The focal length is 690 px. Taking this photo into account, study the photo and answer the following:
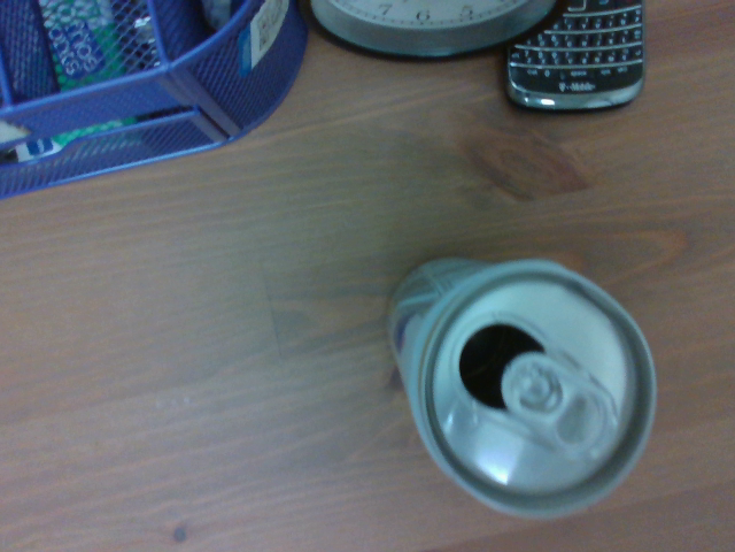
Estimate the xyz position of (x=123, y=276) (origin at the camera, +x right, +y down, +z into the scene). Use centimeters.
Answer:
(-10.8, 0.3, 30.7)

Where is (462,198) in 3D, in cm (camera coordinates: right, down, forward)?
(4.2, -3.2, 31.1)

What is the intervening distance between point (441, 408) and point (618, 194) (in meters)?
0.189

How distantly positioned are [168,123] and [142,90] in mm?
42

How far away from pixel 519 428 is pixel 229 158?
0.196m

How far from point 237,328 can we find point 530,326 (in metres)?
0.175

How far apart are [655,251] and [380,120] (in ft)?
0.447

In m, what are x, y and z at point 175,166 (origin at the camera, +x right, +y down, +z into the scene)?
(-0.085, -0.045, 0.307)

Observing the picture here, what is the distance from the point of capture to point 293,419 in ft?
1.019

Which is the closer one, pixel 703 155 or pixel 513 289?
pixel 513 289

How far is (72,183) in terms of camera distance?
305 mm

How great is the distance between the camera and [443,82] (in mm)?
310

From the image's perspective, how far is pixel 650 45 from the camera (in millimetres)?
313

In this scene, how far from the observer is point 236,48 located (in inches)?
8.53

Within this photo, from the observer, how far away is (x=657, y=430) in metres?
0.316

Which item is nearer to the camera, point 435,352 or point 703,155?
point 435,352

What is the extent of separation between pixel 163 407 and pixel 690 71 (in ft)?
0.911

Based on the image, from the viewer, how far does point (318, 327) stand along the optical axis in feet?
1.018

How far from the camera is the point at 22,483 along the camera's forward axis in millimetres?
307

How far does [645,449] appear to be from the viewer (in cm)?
31.7

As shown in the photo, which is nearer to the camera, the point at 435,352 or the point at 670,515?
the point at 435,352
